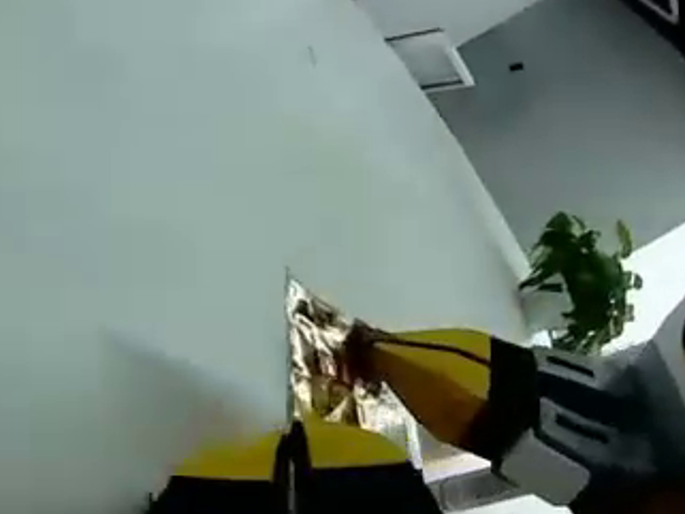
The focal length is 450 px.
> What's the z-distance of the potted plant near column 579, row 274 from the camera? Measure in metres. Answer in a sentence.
The depth of the potted plant near column 579, row 274 is 0.958 m.
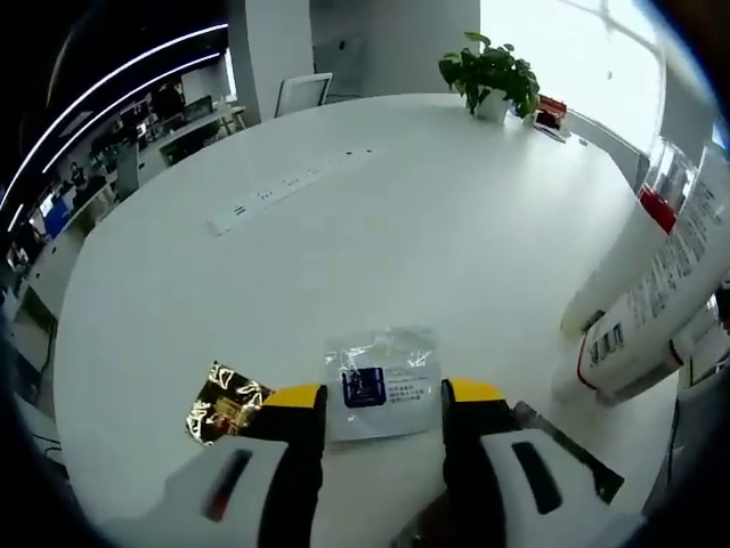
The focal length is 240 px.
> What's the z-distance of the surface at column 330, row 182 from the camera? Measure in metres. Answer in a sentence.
The depth of the surface at column 330, row 182 is 0.303 m.
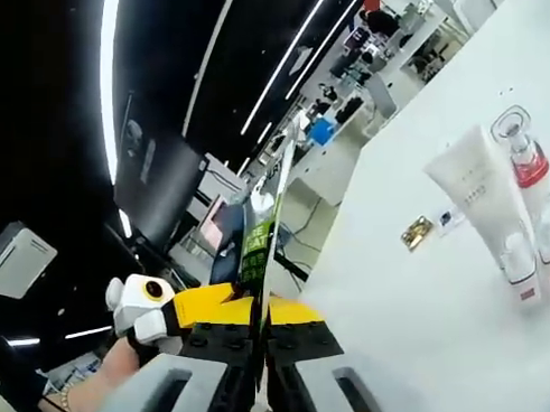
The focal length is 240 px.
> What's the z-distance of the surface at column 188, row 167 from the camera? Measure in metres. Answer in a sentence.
The depth of the surface at column 188, row 167 is 0.621 m.
